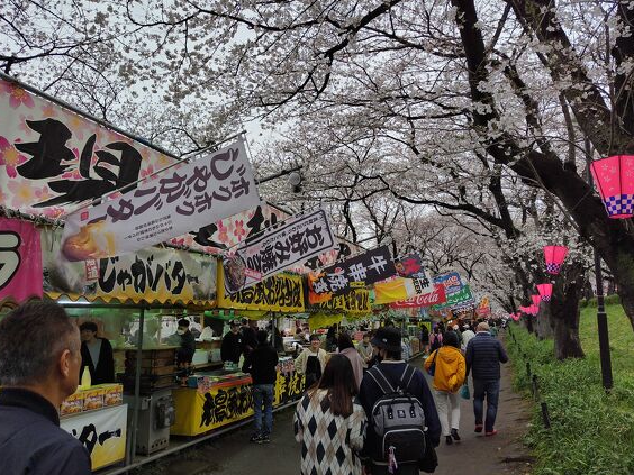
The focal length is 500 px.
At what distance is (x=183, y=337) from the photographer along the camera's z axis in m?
11.7

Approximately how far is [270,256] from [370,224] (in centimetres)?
2640

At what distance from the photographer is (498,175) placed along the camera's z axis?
1248 cm

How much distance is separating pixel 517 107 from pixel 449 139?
3.62 m

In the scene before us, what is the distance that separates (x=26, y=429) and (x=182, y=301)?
6.05 meters

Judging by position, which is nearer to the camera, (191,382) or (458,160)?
(191,382)

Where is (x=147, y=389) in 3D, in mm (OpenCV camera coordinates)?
(-2847, 2554, 8371)

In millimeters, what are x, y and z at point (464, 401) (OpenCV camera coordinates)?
(4391, 4872, 14748)

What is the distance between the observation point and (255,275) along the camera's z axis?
8.28 meters

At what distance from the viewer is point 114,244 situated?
5.01 m

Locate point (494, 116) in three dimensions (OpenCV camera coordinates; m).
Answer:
(2.63, -1.81, 7.35)

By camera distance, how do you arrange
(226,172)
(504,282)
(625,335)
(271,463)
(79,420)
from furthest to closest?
(504,282)
(625,335)
(271,463)
(79,420)
(226,172)

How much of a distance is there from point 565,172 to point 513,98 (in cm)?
320

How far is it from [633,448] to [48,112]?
7.92 m

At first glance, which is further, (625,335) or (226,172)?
(625,335)

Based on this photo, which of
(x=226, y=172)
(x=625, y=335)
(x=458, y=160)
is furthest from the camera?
(x=625, y=335)

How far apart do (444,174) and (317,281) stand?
6.37 m

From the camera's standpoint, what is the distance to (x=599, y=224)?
6.47 meters

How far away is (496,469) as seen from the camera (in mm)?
7471

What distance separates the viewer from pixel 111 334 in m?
10.1

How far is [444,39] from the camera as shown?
8.90 m

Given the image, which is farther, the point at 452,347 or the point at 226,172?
the point at 452,347

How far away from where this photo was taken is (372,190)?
18.3m
